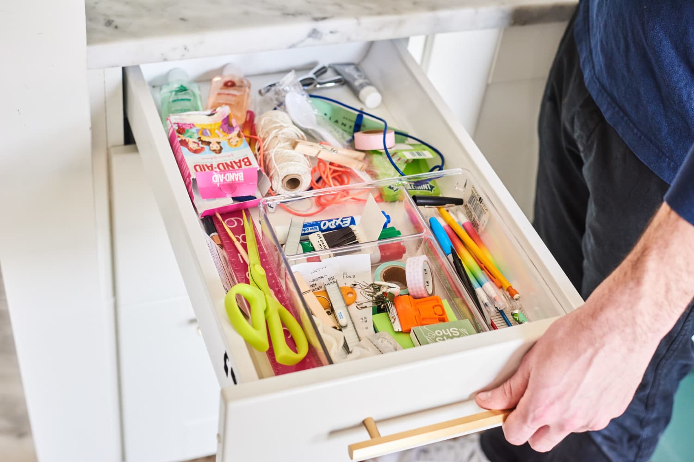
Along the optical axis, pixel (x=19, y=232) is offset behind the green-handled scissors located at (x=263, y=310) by one foot.
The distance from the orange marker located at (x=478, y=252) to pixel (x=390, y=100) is one foot.
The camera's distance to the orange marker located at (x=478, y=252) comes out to four feet.
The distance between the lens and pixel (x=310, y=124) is five feet.
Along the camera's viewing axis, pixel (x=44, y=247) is five feet out.
